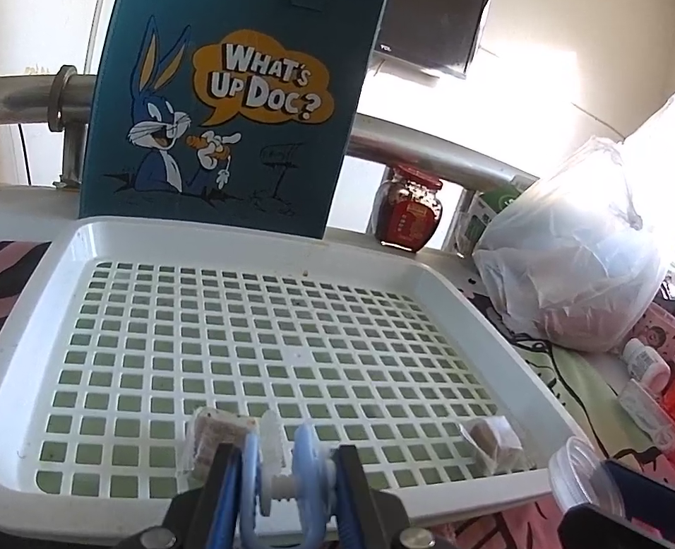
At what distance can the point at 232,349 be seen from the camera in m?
0.240

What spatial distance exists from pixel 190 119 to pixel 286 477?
372 mm

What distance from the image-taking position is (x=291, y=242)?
1.143ft

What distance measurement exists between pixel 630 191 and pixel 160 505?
46.5 centimetres

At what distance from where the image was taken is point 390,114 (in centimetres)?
160.0

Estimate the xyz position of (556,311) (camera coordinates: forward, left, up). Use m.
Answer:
(0.398, -0.222, -0.030)

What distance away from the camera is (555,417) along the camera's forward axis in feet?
0.783

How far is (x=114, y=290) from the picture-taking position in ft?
0.837

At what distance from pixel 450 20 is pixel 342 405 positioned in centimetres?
166.8

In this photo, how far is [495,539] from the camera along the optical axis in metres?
0.178

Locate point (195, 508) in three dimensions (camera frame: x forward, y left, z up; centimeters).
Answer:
(8.1, 3.0, -5.0)

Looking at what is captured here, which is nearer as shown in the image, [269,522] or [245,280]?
[269,522]

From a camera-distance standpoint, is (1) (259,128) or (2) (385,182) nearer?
(1) (259,128)

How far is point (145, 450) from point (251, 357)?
91 millimetres

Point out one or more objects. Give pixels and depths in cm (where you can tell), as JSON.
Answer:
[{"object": "red jar", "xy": [409, 210], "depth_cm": 53.0}, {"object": "white grid tray", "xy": [10, 482]}, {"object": "white plastic bag", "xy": [575, 263], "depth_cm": 41.7}]

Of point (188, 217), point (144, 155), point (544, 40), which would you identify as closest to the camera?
point (144, 155)

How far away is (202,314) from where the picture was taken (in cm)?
26.3

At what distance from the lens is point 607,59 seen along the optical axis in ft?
5.617
